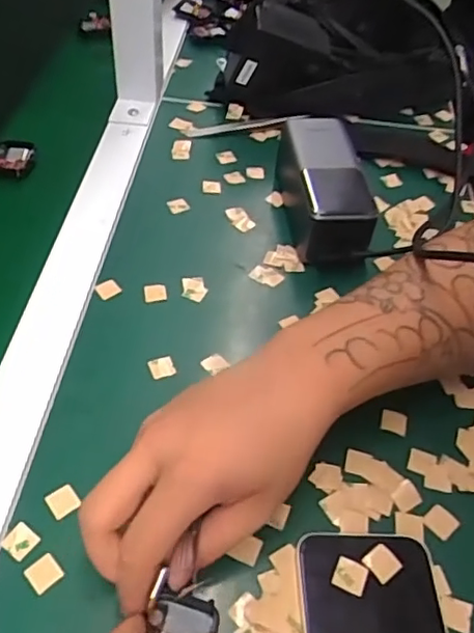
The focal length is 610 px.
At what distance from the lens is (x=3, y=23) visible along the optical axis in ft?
3.77

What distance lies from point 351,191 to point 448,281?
122 mm

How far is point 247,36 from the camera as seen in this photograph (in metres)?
0.56

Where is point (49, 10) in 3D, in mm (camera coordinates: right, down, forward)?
(-380, -618, 1215)

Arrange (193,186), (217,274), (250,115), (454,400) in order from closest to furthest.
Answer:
(454,400)
(217,274)
(193,186)
(250,115)

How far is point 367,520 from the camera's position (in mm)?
347

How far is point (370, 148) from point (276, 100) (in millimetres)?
103

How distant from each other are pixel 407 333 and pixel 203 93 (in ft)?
1.30

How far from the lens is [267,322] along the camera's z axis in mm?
442

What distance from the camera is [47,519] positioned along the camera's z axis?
33.0 cm

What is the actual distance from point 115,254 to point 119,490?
0.22 metres

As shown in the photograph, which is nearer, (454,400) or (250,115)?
(454,400)

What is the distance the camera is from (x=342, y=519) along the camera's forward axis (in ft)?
1.13

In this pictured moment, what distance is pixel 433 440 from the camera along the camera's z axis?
388 millimetres

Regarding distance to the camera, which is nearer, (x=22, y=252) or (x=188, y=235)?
(x=188, y=235)

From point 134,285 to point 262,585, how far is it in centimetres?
22.6

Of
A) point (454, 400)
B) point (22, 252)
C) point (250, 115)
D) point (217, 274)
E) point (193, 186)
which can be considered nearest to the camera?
point (454, 400)

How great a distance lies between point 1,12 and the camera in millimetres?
1151

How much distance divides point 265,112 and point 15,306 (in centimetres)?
58.8

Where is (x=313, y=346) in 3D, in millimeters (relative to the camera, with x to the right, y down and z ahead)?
(41, 16, 331)

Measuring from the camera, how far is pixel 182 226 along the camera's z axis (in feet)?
1.64

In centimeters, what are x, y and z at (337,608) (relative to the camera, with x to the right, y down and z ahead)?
(5.0, 14.6, 30.8)

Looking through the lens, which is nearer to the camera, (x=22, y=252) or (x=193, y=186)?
(x=193, y=186)
